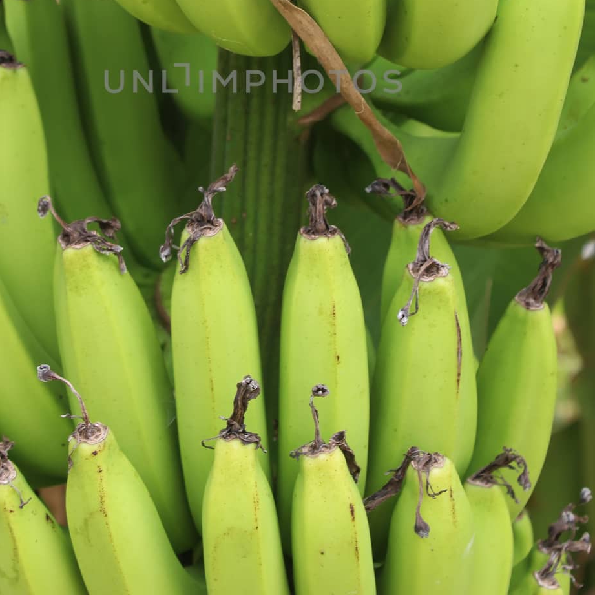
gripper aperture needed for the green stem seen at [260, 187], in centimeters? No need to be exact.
4 cm
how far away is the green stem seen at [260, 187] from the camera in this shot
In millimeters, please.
721 mm
